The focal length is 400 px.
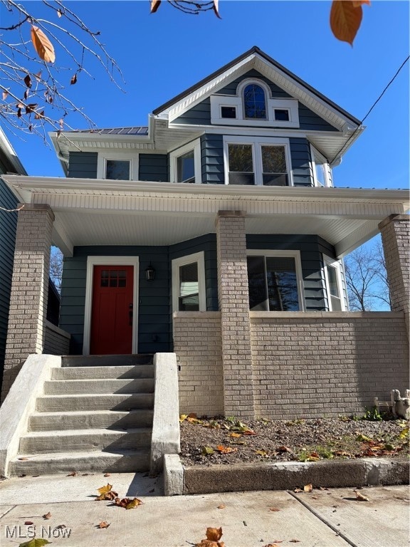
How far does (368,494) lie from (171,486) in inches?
63.4

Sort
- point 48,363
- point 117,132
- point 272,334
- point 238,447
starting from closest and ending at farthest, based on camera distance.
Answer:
1. point 238,447
2. point 48,363
3. point 272,334
4. point 117,132

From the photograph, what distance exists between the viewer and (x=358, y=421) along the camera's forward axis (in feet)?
20.6

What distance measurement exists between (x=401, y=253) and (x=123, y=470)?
5.85m

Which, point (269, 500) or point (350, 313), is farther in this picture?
point (350, 313)

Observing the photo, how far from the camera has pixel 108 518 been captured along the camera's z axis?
9.26ft

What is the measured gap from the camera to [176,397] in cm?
479

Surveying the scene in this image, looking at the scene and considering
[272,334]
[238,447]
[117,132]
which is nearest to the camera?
[238,447]

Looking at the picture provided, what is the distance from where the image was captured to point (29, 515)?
9.53 ft

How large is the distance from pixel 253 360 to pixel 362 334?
6.65 ft

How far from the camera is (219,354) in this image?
664cm

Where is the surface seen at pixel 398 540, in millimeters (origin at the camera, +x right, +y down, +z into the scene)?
(1151, 1592, 2408)

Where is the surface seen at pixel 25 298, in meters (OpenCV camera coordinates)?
(-2.78, 0.39, 6.28)

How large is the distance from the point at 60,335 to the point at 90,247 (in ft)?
7.62

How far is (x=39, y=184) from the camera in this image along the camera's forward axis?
21.9 ft

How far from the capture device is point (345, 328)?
6984mm

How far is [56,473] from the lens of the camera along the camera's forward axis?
4074 millimetres

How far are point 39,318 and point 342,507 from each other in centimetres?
492

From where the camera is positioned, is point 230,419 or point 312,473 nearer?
point 312,473

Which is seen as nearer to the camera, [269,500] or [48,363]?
[269,500]

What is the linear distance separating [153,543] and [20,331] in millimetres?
4520

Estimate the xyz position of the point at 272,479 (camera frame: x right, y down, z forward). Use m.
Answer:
(0.57, 1.74, 3.41)

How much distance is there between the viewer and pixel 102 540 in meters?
2.44
